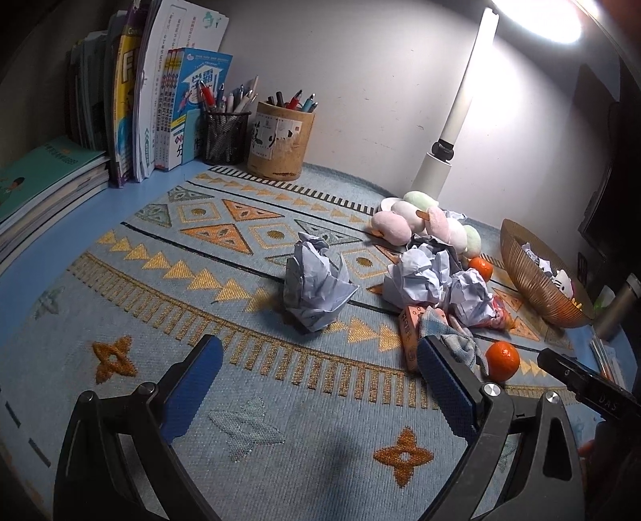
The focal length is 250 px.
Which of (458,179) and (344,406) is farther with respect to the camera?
(458,179)

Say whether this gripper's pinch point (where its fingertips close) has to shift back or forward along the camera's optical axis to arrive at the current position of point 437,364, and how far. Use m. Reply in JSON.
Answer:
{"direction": "back", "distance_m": 0.043}

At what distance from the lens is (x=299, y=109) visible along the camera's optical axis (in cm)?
32.5

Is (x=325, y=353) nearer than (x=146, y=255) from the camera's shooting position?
Yes

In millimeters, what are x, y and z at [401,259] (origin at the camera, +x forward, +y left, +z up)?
(215, -76, 7)

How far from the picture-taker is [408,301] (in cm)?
20.3

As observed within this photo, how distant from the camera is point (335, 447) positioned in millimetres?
117

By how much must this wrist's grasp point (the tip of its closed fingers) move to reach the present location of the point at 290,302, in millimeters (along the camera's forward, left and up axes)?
(48, 20, 9)

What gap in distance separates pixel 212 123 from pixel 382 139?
0.306m

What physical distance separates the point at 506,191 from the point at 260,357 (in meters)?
0.529

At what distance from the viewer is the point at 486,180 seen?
380mm

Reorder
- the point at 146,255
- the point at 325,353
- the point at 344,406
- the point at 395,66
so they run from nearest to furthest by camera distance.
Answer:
the point at 344,406 → the point at 325,353 → the point at 146,255 → the point at 395,66

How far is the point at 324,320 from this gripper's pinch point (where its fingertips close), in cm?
3.6

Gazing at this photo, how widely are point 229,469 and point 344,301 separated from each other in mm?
130

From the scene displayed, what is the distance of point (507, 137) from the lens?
0.316m

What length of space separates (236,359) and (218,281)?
2.92 inches

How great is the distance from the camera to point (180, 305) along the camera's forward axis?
166 mm

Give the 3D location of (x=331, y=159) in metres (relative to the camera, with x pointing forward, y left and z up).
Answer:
(0.431, -0.025, 0.203)

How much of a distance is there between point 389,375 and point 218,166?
0.404 meters

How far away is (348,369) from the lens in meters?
0.163

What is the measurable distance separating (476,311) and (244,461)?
0.221 m

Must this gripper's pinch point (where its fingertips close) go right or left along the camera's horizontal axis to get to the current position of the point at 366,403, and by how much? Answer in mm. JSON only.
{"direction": "right", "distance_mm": 33}

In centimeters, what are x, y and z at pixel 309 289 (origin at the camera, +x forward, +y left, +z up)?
(16.1, 0.5, -1.5)

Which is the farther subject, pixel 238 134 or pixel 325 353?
pixel 238 134

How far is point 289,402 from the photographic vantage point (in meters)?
0.135

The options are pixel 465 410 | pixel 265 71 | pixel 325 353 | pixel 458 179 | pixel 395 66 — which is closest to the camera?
pixel 465 410

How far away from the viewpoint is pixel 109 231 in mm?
199
